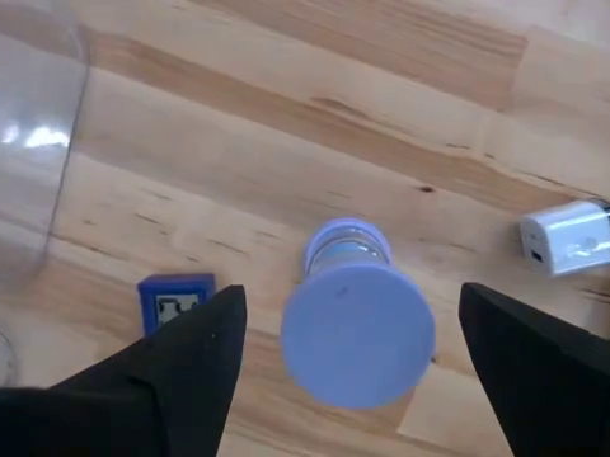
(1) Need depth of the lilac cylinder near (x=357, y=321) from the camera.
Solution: 11.0 centimeters
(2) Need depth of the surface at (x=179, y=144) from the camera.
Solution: 20.8 centimeters
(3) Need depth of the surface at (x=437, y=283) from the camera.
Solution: 21.0 centimeters
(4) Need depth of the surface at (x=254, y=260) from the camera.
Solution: 21.4 centimeters
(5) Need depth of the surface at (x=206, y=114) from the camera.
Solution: 20.5 centimeters
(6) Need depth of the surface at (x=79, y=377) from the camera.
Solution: 6.2 centimeters
